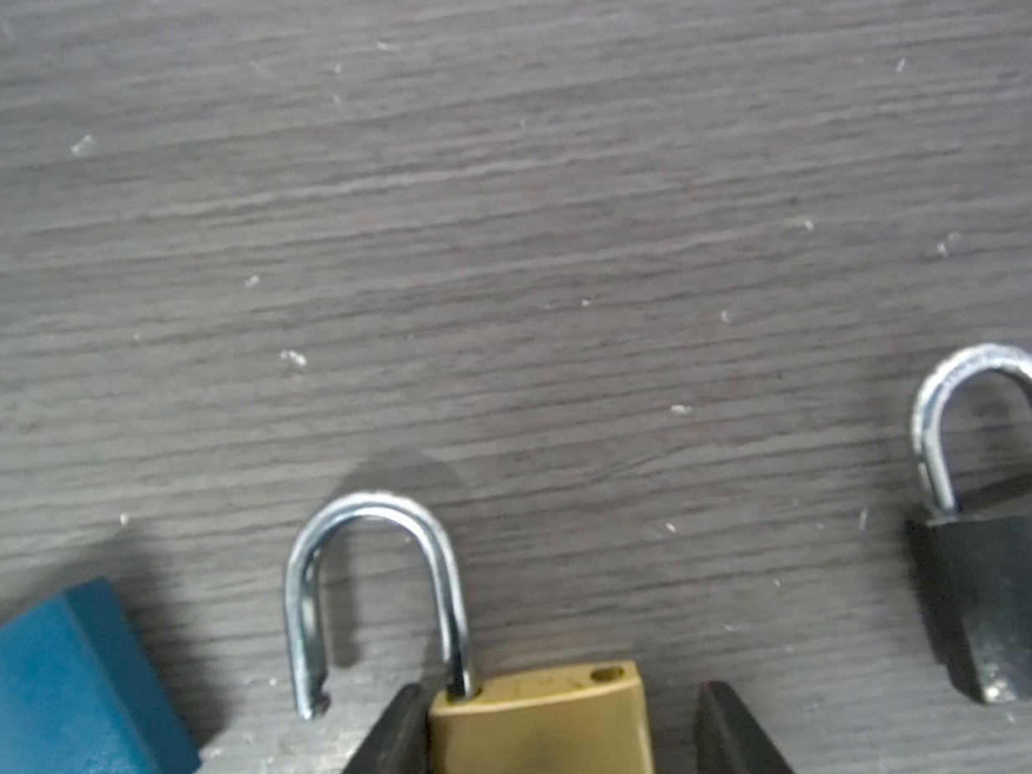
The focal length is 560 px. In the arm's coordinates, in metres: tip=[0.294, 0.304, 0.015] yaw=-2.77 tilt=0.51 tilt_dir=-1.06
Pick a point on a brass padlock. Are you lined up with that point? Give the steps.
Brass padlock: at (547, 771)
Going straight down, the gripper lands at: (560, 713)
Error right in the picture ≈ -0.002 m
Error up in the picture ≈ -0.005 m
Picture right, in the arm's axes = (cos(yaw), sin(yaw)) = (cos(-2.77), sin(-2.77)) = (-0.932, -0.363)
Picture up, in the arm's axes = (-sin(yaw), cos(yaw)) = (0.363, -0.932)
Move = error right × picture right + error up × picture up = -0.002 × (-0.932, -0.363) + (-0.005) × (0.363, -0.932) = (0.000, 0.005) m
Target = tip + move = (0.294, 0.304) + (0.000, 0.005) = (0.294, 0.309) m
Length of the move = √(0.000² + 0.005²) = 0.005 m
Lined up (within 0.02 m)? 0.005 < 0.02, so yes
